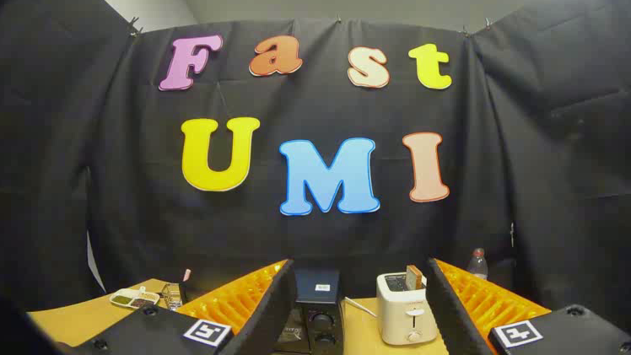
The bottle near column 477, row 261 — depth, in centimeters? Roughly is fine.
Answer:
About 59 cm.
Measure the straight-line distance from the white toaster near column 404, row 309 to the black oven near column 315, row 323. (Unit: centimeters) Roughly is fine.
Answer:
Around 18 cm, point to point.
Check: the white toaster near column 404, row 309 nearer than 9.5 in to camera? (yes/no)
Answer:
No
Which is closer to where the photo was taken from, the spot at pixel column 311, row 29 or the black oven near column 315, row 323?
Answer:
the black oven near column 315, row 323
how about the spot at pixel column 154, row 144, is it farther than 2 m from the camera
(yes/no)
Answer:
No
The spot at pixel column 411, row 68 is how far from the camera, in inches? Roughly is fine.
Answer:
The camera is 43 in from the spot at pixel column 411, row 68.
